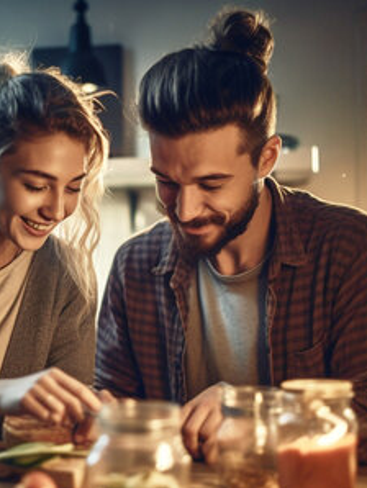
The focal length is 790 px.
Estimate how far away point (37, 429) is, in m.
1.409
